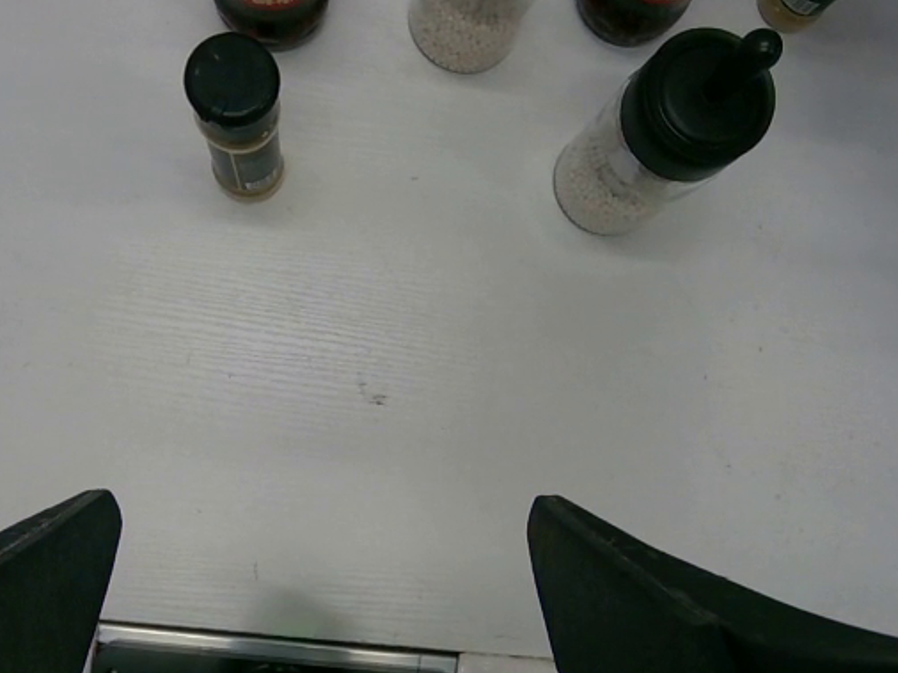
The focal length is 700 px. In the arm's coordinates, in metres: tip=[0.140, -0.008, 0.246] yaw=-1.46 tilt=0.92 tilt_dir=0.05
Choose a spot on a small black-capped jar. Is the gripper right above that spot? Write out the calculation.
Small black-capped jar: at (233, 110)
Where the gripper would land: (304, 468)
Gap right in the picture ≈ -0.033 m
Gap up in the picture ≈ 0.151 m
Picture right, in the arm's axes = (cos(yaw), sin(yaw)) = (cos(-1.46), sin(-1.46)) = (0.111, -0.994)
Picture up, in the arm's axes = (-sin(yaw), cos(yaw)) = (0.994, 0.111)
Move = gap right · picture right + gap up · picture up = -0.033 · (0.111, -0.994) + 0.151 · (0.994, 0.111) = (0.146, 0.050) m
New position = tip + move = (0.140, -0.008) + (0.146, 0.050) = (0.286, 0.042) m
Distance to move = √(0.146² + 0.050²) = 0.154 m
Lined up (within 0.02 m)? 0.154 ≥ 0.02, so no
